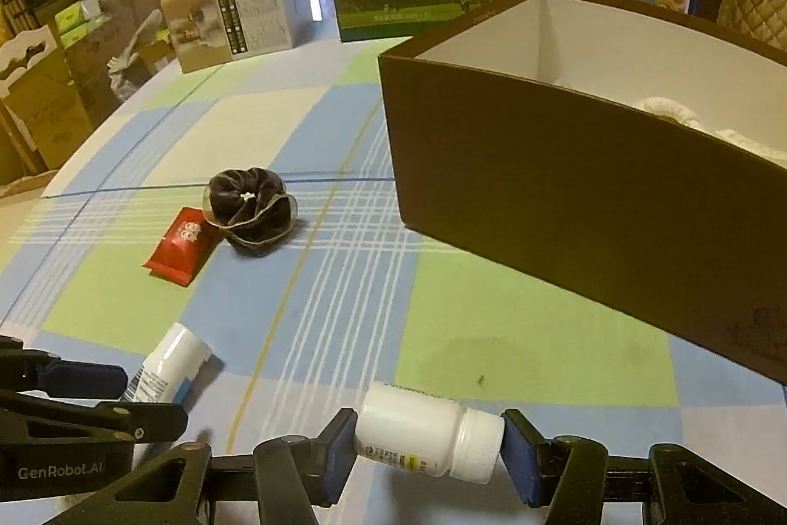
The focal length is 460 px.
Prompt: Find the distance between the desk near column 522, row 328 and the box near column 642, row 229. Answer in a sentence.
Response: Between the desk and the box, the distance is 83 mm.

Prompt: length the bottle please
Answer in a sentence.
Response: The estimated length of the bottle is 42 mm.

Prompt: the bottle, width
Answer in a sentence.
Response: Side to side, the width of the bottle is about 23 mm.

